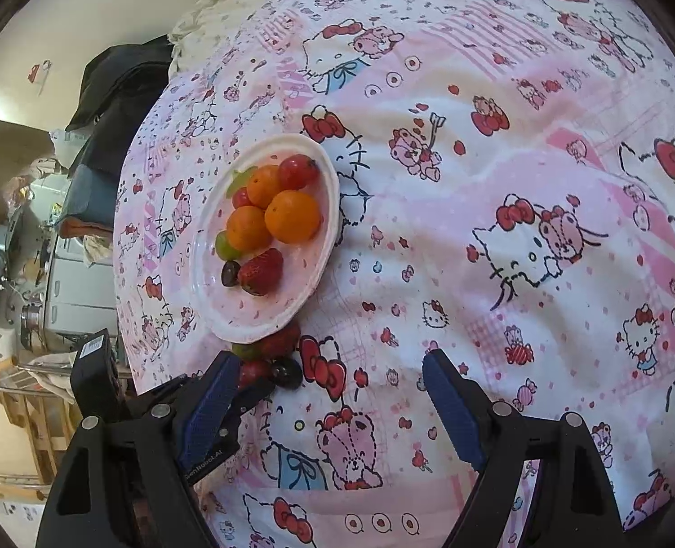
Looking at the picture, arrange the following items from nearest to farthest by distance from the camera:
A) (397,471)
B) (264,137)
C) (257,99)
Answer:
(397,471) → (264,137) → (257,99)

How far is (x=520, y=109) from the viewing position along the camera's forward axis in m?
0.129

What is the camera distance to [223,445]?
14.5 cm

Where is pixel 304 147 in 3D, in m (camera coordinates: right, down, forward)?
(-0.028, -0.110, 0.223)

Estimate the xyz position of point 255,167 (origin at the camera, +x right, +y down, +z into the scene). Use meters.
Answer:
(-0.086, -0.114, 0.272)

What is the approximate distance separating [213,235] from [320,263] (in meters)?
0.173

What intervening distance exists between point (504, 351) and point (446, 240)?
0.068m

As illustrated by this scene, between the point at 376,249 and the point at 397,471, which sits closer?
the point at 397,471

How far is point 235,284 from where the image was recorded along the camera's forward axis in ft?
0.861

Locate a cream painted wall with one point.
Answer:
(95,22)

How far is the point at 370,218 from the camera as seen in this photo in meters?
0.182

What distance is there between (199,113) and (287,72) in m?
0.233

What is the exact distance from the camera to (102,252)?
0.687 m

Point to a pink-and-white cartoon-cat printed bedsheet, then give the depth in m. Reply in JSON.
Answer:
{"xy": [499, 170], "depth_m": 0.143}

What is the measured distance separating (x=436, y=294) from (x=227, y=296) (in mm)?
205

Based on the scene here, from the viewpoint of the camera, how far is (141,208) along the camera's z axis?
40.6 cm

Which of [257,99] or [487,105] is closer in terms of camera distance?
[487,105]

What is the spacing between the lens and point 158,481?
40 mm

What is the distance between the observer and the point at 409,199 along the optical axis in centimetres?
17.3
